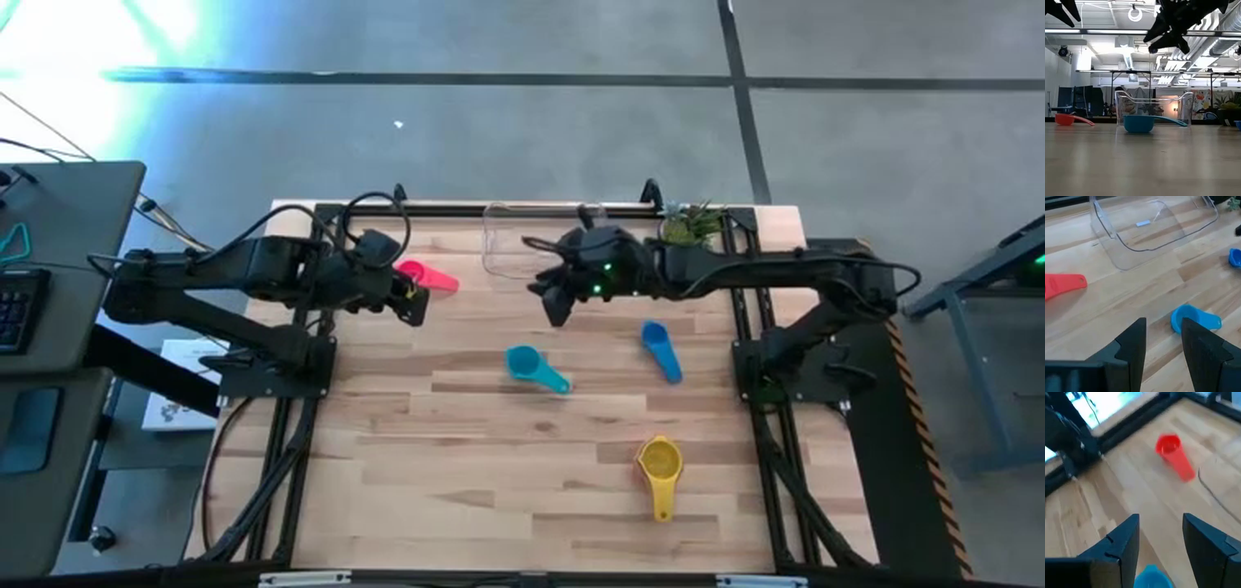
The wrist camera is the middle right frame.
The gap between the jaw tips and the basket seen at [1144, 223] is about 40.0 cm.
